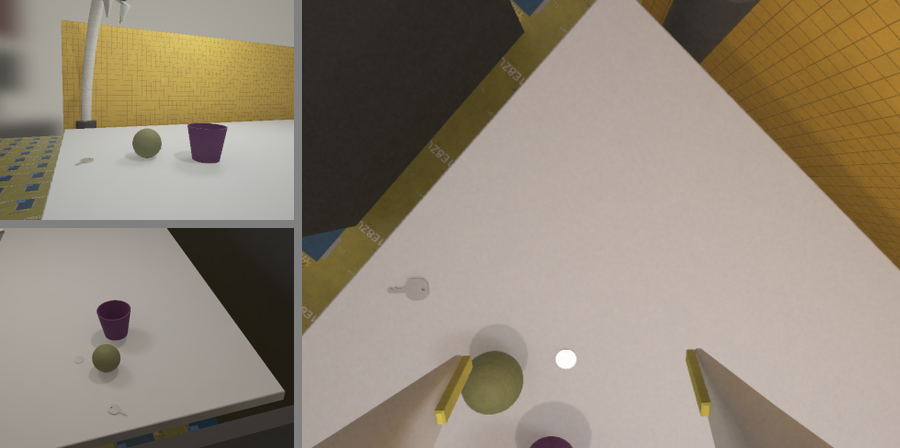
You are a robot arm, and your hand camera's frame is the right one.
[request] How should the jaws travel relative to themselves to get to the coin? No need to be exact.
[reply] The fingertips need to go 44 millimetres to the left, 240 millimetres down and 311 millimetres forward.
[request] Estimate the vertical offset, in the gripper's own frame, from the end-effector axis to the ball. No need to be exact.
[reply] I'd say 222 millimetres down.
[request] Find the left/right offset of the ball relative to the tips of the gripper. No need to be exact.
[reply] Probably 112 millimetres to the left.
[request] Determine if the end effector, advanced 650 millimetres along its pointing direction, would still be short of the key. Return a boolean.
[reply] False
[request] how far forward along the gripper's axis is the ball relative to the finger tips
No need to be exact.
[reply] Around 250 millimetres forward.
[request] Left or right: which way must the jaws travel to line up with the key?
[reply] Left, no doubt.
